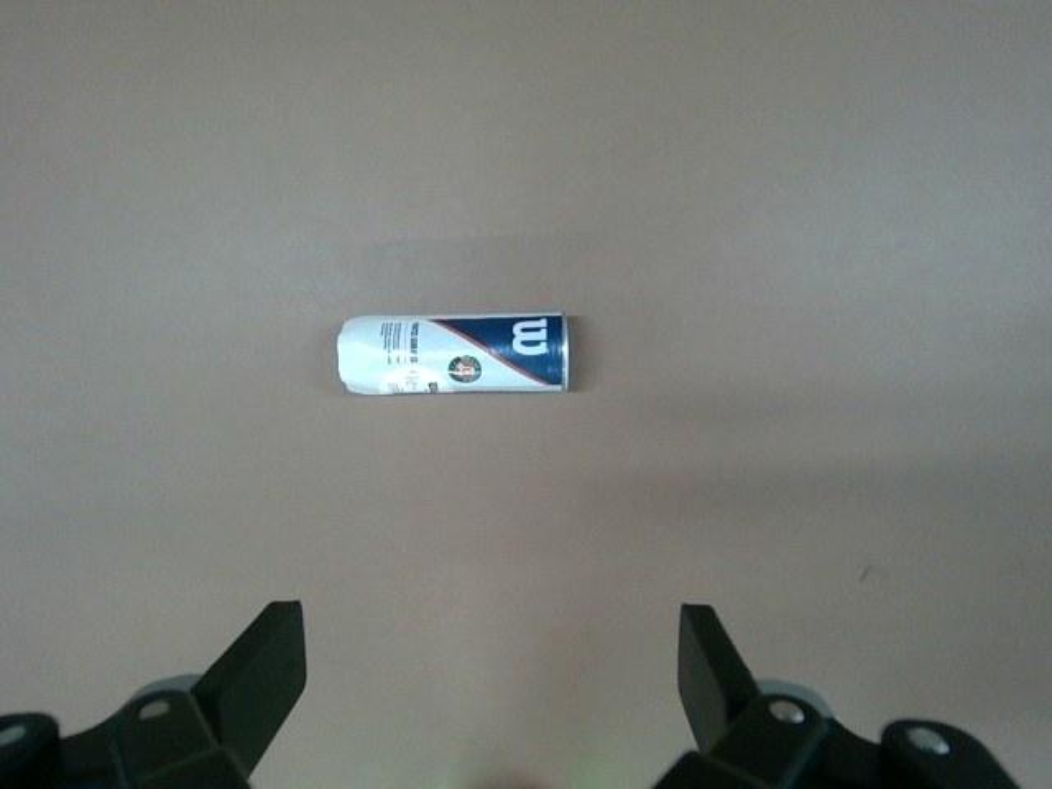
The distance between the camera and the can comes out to 57.4 centimeters.
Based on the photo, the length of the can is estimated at 20.8 centimeters.
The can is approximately 6.9 centimeters in width.
